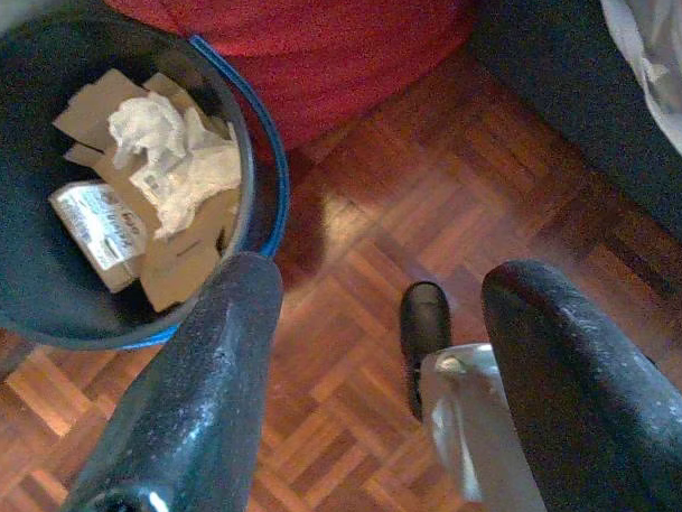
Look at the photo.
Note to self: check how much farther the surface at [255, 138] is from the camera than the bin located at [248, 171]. 65 mm.
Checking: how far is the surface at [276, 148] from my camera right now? 445 mm.
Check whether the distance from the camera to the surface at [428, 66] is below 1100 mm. Yes.
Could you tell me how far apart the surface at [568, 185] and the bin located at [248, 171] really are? 478 mm.
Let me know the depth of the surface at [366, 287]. 658 mm.
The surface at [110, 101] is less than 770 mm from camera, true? Yes.
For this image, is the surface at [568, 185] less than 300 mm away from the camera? No.
